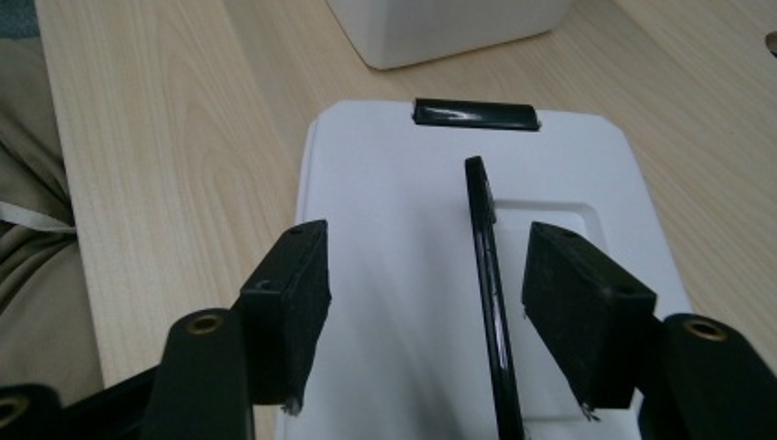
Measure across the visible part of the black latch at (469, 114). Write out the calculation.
Actual span ≈ 6.8 cm
Edges: (413, 111), (535, 118)
Span in the image = √((535 - 413)² + (118 - 111)²) = 122 px
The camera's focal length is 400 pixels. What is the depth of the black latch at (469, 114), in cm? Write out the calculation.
Distance = focal length × actual span / span in the image = 400 × 6.8 / 122 = 22.3 cm
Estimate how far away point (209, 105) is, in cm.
23.8
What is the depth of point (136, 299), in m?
0.185
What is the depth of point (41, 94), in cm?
31.5
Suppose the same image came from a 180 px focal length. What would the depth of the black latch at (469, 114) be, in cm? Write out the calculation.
Distance = focal length × actual span / span in the image = 180 × 6.8 / 122 = 10.0 cm
